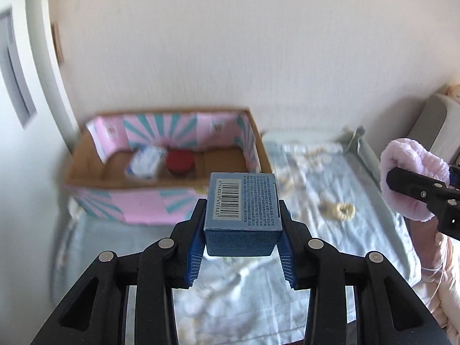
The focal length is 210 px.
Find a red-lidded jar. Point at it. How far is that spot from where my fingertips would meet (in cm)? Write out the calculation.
Where the fingertips would meet: pixel (239, 219), depth ~ 13.1 cm
Red-lidded jar: pixel (180, 163), depth ~ 31.4 cm
Ahead = object depth - fingertip depth = 31.4 - 13.1 = 18.3 cm
Right of the fingertips ~ -9.3 cm
Down from the fingertips ~ -4.0 cm
Distance = sqrt(ahead**2 + right**2 + down**2) = sqrt(18.3**2 + (-9.3)**2 + (-4.0)**2) = 20.9 cm
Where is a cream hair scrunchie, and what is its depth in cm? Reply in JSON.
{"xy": [340, 211], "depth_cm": 32.5}
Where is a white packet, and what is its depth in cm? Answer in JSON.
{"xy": [146, 164], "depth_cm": 30.9}
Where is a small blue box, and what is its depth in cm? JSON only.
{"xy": [243, 206], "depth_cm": 10.2}
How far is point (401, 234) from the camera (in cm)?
29.3
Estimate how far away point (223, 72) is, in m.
0.316
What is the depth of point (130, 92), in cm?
29.9
